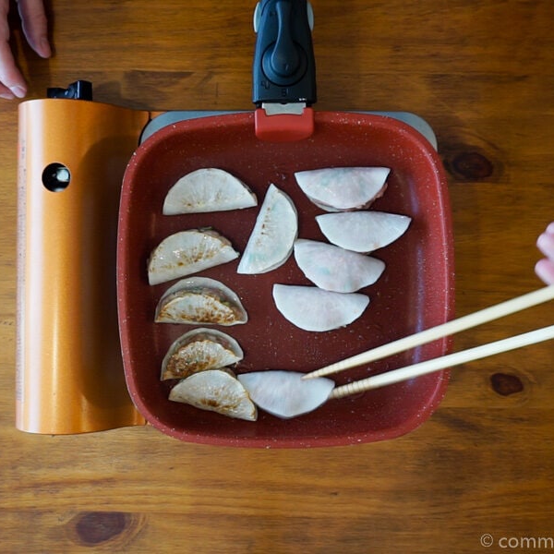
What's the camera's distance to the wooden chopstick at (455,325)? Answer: 60.1 centimeters
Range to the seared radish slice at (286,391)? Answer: 66.0 centimeters
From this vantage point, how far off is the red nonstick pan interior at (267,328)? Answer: 67.6 centimeters
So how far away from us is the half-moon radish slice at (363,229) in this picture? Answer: 66.9 centimeters
